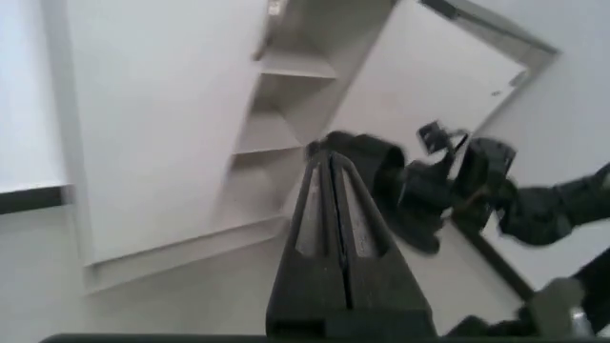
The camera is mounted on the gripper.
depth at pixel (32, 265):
64.9 centimetres
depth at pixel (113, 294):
57.7 centimetres
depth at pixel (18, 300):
60.5 centimetres
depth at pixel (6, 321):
58.0 centimetres
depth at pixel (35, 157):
54.3 centimetres
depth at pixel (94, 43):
29.3 centimetres
